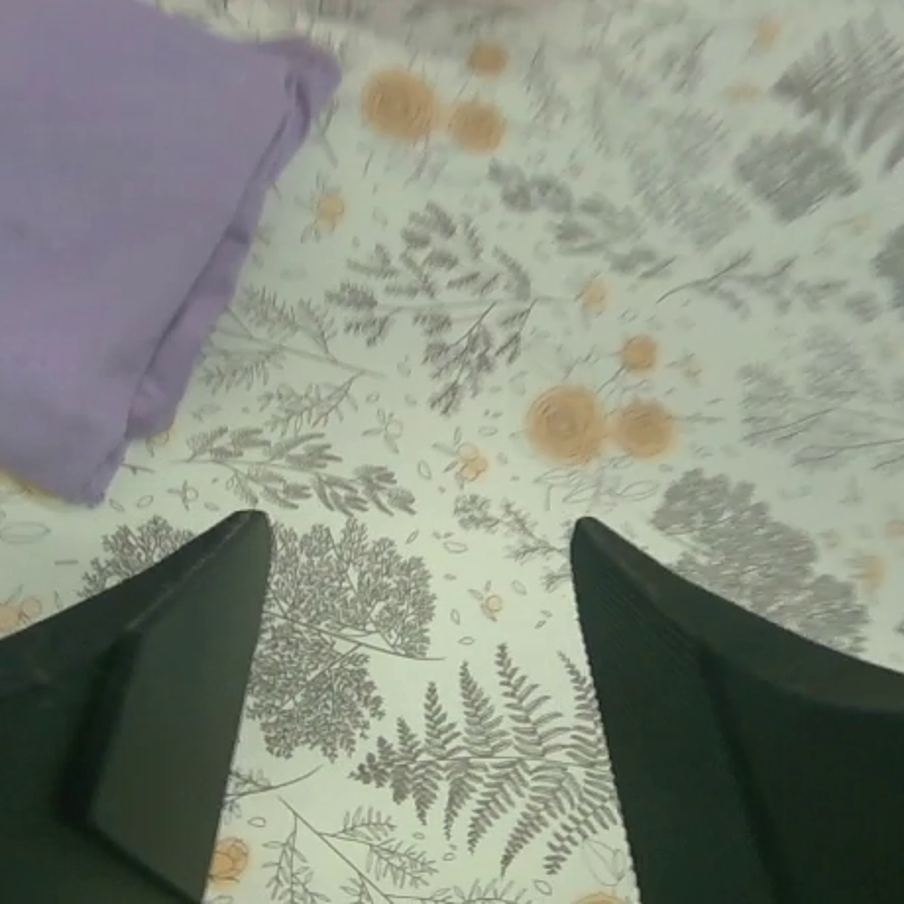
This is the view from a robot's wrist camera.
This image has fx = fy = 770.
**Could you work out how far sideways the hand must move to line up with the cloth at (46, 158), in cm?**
left by 16.0

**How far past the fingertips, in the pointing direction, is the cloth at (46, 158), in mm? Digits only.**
217

